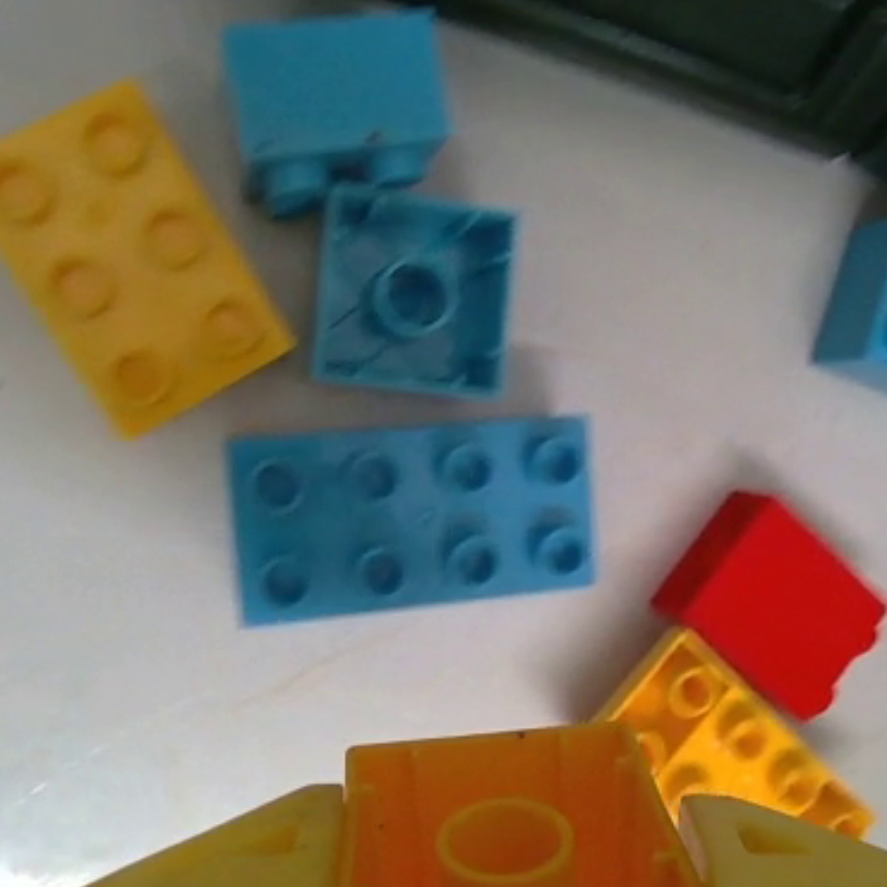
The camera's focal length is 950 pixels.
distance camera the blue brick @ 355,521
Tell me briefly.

The blue brick @ 355,521 sits about 0.159 meters away.

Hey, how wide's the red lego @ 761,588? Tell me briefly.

The red lego @ 761,588: about 0.040 meters.

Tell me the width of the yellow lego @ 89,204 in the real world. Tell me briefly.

Around 0.030 meters, I'd say.

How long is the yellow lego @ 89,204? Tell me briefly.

I make the yellow lego @ 89,204 about 0.047 meters.

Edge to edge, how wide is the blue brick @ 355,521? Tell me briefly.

roughly 0.030 meters

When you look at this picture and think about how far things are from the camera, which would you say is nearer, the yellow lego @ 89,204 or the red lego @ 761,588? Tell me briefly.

I'd say the yellow lego.

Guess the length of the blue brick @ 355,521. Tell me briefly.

Around 0.062 meters long.

